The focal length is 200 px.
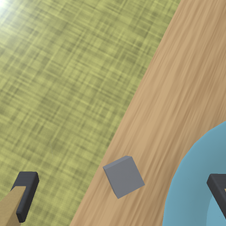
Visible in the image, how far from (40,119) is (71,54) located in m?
0.088

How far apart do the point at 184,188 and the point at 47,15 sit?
260 millimetres

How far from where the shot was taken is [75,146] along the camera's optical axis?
21.8 centimetres

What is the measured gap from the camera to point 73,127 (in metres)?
0.221

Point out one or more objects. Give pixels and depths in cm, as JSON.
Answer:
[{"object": "cube", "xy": [123, 176], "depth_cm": 19.1}]

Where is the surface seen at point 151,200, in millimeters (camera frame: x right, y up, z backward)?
(41, -95, -219)

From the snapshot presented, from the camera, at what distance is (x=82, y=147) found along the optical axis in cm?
21.9

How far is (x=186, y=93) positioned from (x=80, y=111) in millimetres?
133

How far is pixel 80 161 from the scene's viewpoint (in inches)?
8.50

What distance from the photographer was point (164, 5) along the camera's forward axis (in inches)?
10.54

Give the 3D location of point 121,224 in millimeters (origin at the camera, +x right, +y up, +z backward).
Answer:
(8, -117, -210)

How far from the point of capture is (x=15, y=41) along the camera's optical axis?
0.230m

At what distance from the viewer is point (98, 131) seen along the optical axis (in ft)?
0.737

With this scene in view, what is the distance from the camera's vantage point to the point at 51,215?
20.2cm
